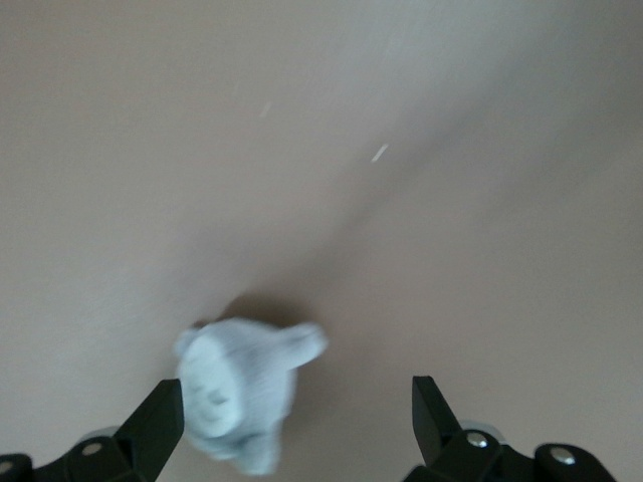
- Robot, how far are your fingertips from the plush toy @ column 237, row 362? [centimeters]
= 9.8
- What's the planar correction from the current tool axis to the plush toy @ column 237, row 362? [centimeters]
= left 4.4 and down 2.7
